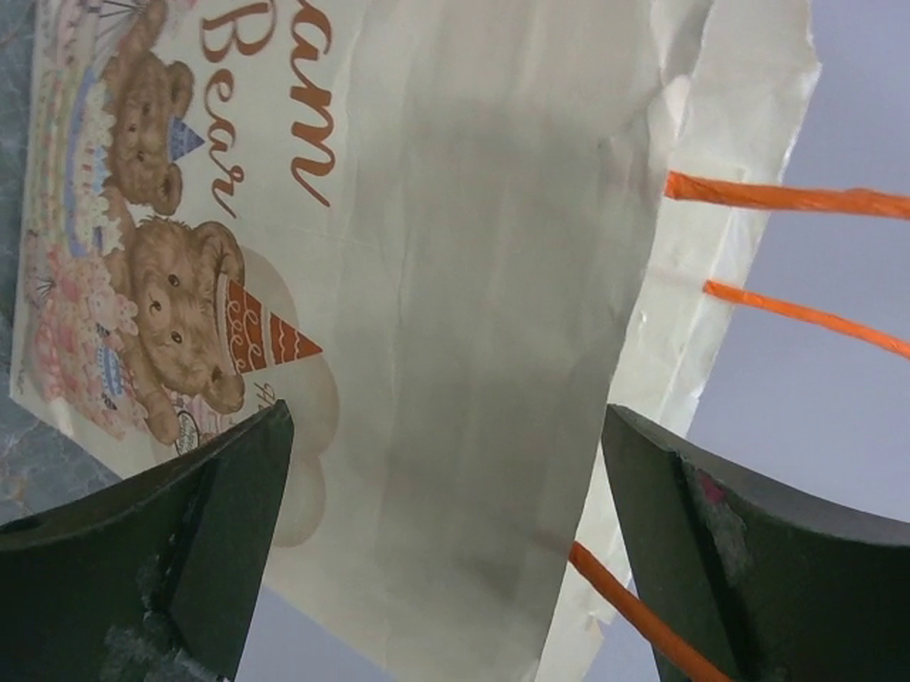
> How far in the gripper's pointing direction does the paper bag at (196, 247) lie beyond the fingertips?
4.9 centimetres
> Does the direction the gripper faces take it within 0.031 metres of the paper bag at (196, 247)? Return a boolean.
false
